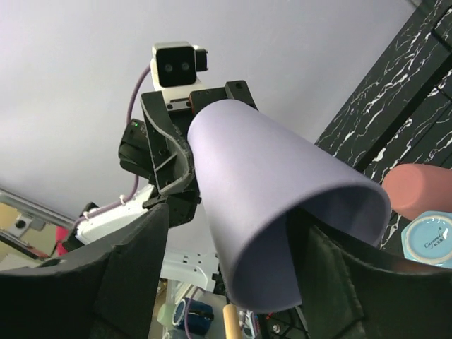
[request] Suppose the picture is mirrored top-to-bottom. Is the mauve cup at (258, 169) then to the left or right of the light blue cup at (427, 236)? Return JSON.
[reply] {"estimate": "left"}
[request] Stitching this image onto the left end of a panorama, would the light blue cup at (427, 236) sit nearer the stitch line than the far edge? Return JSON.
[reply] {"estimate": "yes"}
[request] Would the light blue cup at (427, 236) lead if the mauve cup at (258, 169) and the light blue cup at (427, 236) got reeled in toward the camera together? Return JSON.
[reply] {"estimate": "no"}
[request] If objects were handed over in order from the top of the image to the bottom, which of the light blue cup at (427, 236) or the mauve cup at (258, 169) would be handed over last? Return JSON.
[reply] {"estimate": "the light blue cup"}
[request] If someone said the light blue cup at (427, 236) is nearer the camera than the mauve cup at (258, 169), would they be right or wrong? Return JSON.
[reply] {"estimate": "wrong"}
